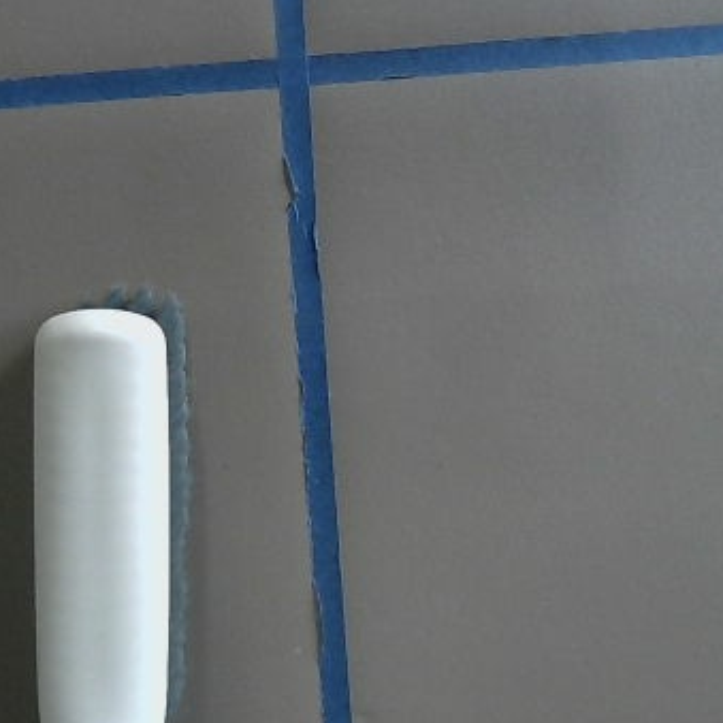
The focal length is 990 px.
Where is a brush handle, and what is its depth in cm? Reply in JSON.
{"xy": [103, 527], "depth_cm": 28.7}
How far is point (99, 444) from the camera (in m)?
0.287
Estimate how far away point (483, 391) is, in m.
0.340
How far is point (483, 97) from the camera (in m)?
0.335
